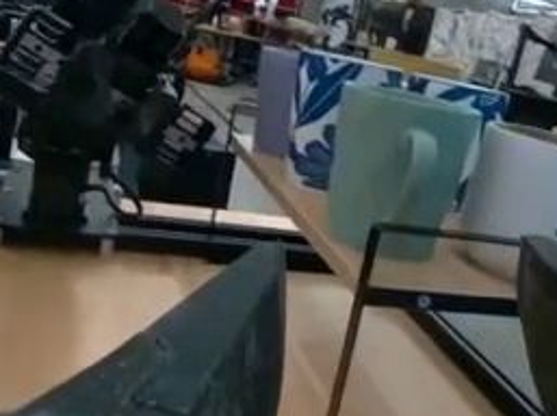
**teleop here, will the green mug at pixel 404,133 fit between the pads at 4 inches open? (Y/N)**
Y.

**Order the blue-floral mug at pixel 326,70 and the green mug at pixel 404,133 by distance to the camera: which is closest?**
The green mug is closer.

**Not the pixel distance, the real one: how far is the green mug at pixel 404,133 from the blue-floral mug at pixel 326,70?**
Looks like 15.0 centimeters.

